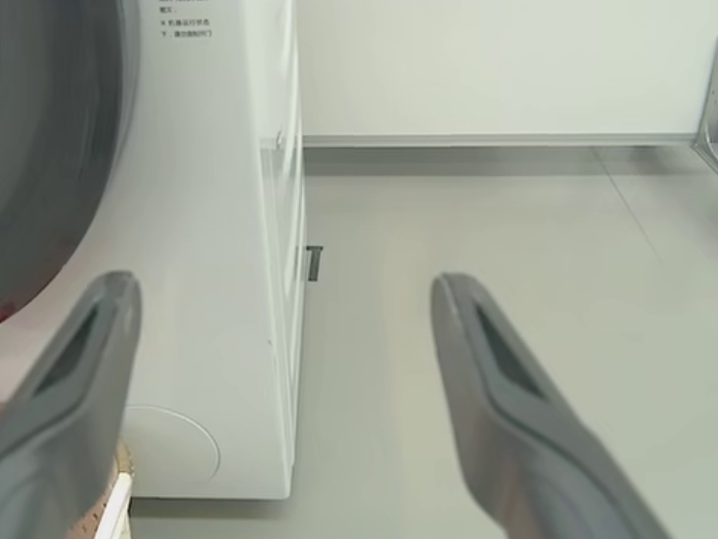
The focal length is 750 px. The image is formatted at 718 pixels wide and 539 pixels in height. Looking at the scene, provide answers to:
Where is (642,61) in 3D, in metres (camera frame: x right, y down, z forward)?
(0.376, -0.279, 1.056)

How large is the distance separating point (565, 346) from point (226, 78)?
0.552 meters

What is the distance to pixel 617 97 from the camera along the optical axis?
108.6cm

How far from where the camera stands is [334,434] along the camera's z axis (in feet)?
2.380

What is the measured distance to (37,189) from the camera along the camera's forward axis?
398mm

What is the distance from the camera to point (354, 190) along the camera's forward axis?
1160mm

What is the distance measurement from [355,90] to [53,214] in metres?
0.726

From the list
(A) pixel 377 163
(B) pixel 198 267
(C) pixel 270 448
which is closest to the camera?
(B) pixel 198 267

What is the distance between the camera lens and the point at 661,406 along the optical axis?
763mm

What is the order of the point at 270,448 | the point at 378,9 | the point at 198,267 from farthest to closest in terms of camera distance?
the point at 378,9 > the point at 270,448 > the point at 198,267

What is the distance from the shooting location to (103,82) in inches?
14.52

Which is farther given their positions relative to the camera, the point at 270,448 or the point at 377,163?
the point at 377,163

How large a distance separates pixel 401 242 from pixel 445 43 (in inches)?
10.89

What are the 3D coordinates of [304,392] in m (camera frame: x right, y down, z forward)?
(-0.059, 0.129, 0.777)

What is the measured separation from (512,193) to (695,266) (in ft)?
0.919

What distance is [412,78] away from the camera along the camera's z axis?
1.064 m

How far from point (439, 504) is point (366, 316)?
28.4cm

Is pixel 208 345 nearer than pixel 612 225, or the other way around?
pixel 208 345

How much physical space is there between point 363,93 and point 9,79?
2.433ft

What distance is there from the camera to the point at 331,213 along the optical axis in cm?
110.1

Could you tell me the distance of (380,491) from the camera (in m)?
0.667

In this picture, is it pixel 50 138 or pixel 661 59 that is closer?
pixel 50 138

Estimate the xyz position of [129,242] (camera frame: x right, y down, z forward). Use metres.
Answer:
(-0.149, -0.018, 0.469)
